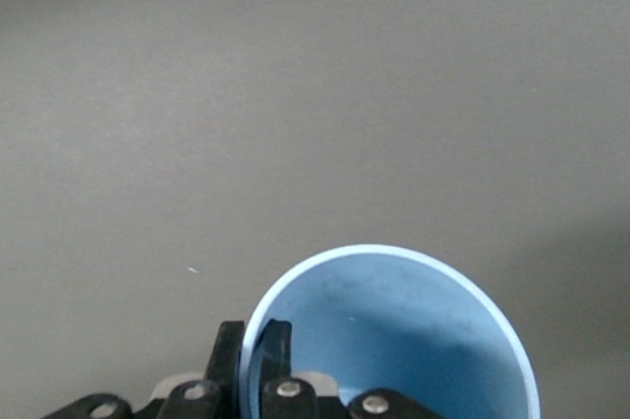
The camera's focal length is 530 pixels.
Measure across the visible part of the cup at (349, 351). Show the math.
Physical size ≈ 8.0 cm
Edges: (243, 347), (529, 359)
Size in pixels = sqrt((529 - 243)^2 + (359 - 347)^2) = 286 px
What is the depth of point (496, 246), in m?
0.439
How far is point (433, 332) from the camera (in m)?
0.170
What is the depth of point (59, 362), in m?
0.518
